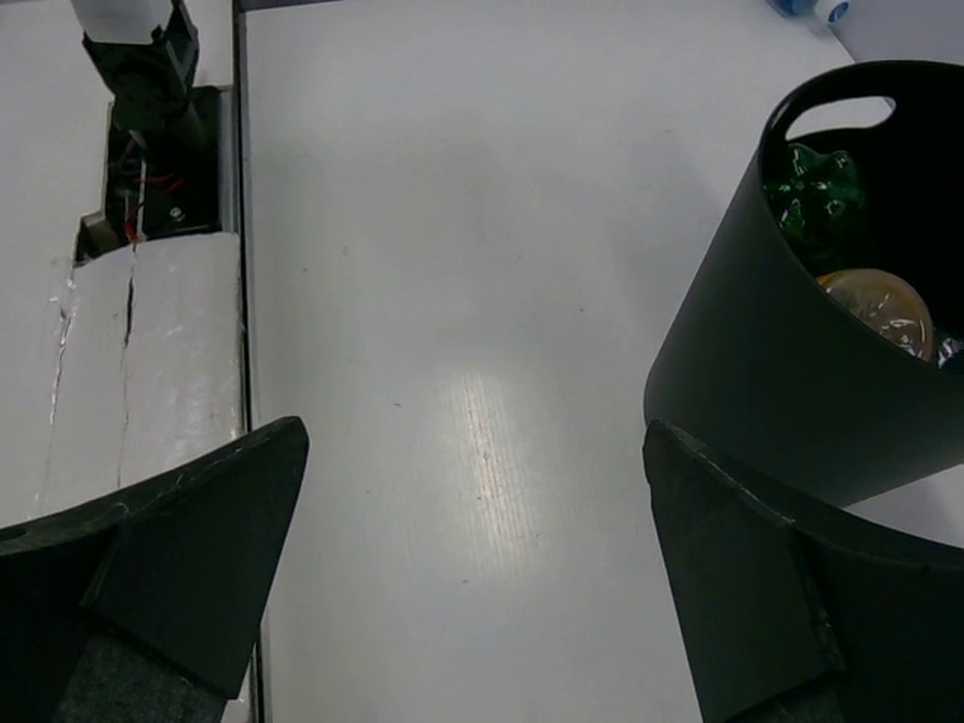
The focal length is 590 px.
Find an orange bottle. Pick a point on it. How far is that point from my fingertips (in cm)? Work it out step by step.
Where the fingertips would meet: at (472, 433), depth ≈ 14.9 cm
Orange bottle: at (874, 309), depth ≈ 27.7 cm
Ahead = object depth - fingertip depth = 27.7 - 14.9 = 12.8 cm
Right of the fingertips ≈ 18.5 cm
Down from the fingertips ≈ -4.2 cm
Distance = √(ahead² + right² + down²) = √(12.8² + 18.5² + (-4.2)²) = 22.9 cm
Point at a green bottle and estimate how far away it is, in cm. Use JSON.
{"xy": [814, 187], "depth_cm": 31.2}
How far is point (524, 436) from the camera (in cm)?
46.5
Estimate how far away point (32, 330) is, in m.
0.499
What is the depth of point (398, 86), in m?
0.653
